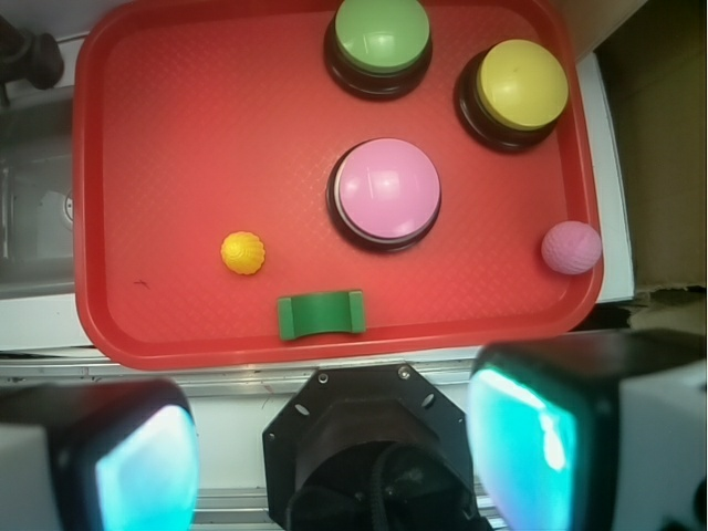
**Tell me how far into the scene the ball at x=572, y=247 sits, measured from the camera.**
Roughly 25.6 cm.

